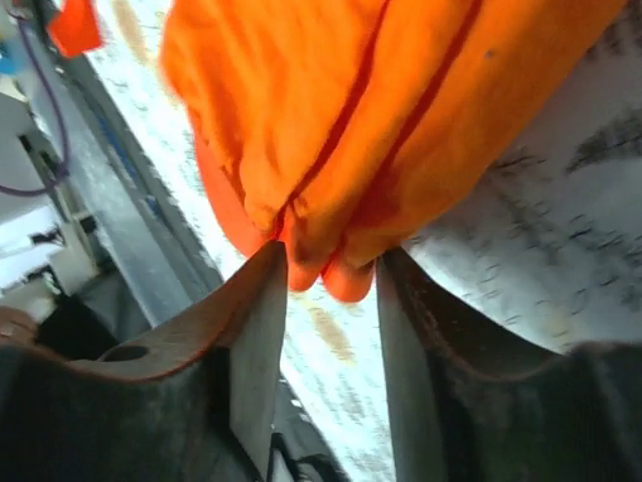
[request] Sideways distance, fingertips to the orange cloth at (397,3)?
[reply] 1.2 centimeters to the right, approximately.
